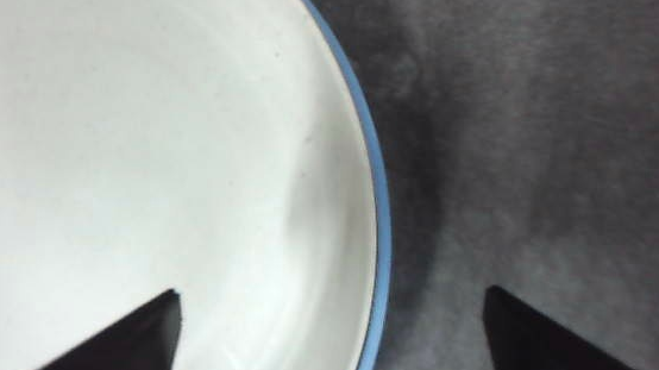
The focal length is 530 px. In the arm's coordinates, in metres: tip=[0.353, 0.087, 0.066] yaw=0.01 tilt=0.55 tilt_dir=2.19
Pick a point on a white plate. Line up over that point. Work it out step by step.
White plate: pixel (158, 127)
Going straight down, the gripper lands at: (356, 295)
Gap right in the image ≈ -0.070 m
Gap up in the image ≈ 0.048 m
Image right, in the arm's axes = (cos(yaw), sin(yaw)) = (cos(0.01), sin(0.01)) = (1.000, 0.010)
Image up, in the arm's axes = (-sin(yaw), cos(yaw)) = (-0.010, 1.000)
Move = gap right × image right + gap up × image up = -0.070 × (1.000, 0.010) + 0.048 × (-0.010, 1.000) = (-0.070, 0.047) m
New position = tip + move = (0.353, 0.087) + (-0.070, 0.047) = (0.283, 0.134) m
Length of the move = √((-0.070)² + 0.047²) = 0.084 m
Lined up before the move (within 0.02 m)? 0.084 ≥ 0.02, so no
